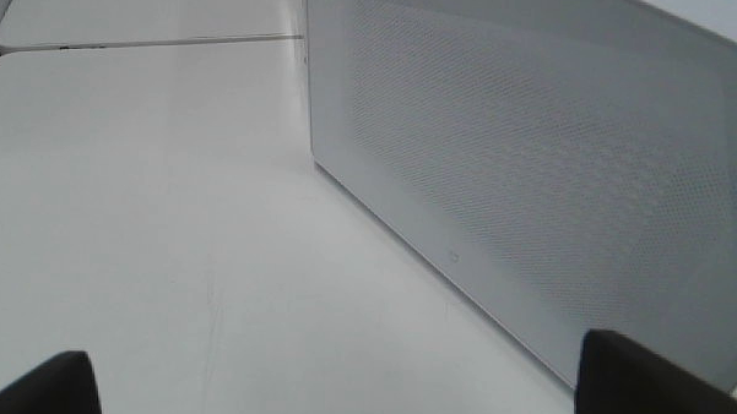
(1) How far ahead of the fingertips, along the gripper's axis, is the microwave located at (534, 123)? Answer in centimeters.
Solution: 21.0 centimeters
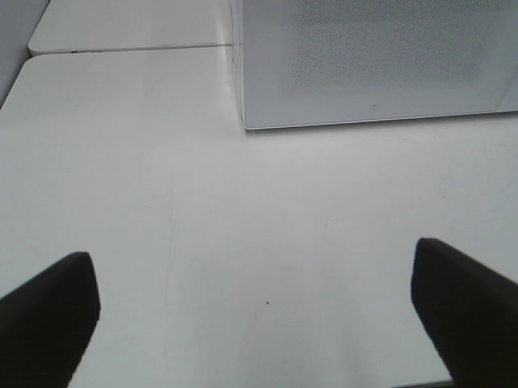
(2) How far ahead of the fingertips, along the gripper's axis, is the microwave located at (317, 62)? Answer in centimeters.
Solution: 36.2 centimeters
